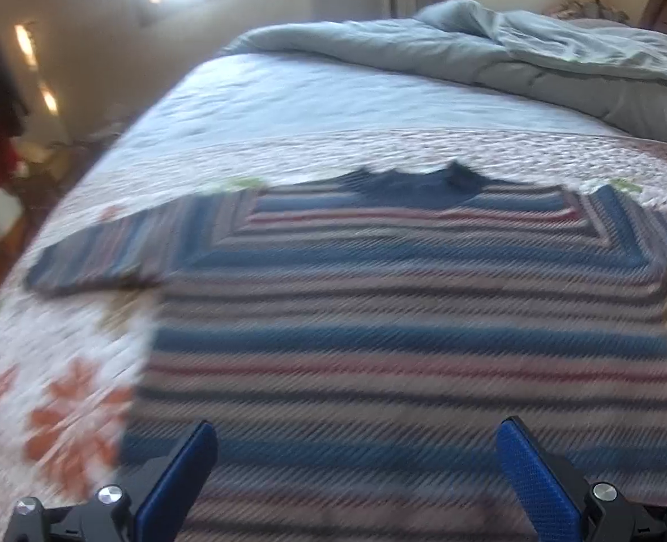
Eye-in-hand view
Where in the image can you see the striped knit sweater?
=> (402, 331)
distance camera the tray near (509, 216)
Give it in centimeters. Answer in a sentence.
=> I can't tell, because I don't see any tray.
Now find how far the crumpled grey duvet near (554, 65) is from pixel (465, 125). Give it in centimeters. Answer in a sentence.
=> From pixel (465, 125) to the crumpled grey duvet near (554, 65) it is 33.3 cm.
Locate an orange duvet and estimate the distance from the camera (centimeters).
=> The camera can't see the orange duvet from here.
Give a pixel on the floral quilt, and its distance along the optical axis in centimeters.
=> (68, 377), 29.3 cm
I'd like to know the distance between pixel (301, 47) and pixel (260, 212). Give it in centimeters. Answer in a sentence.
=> In the real scene, pixel (301, 47) and pixel (260, 212) are separated by 101.1 cm, point to point.
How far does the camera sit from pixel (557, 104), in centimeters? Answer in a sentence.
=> The estimated depth of pixel (557, 104) from the camera is 65.3 cm.
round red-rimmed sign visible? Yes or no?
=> No.
